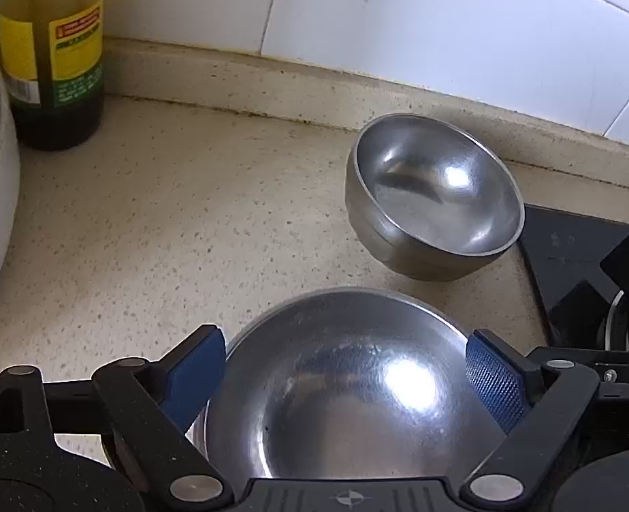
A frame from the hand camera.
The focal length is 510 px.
At which pixel can you see a speckled counter, and how far away, in cm?
=> x=160, y=236, 29.4 centimetres
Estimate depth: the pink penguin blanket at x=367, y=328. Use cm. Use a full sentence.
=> I don't see any pink penguin blanket in this image.
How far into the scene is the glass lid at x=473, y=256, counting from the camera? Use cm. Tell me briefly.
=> No glass lid in view, so I can't say.
